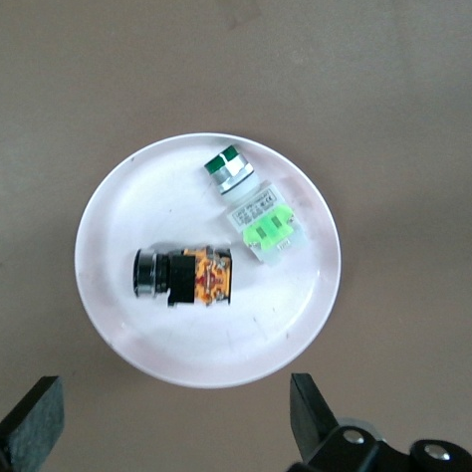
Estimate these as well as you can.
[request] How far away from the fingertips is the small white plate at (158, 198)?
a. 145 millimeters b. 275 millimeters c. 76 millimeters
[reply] a.
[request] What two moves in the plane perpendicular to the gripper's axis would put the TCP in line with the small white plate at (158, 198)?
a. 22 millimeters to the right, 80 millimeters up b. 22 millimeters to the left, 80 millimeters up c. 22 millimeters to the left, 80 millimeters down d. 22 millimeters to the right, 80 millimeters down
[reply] b.
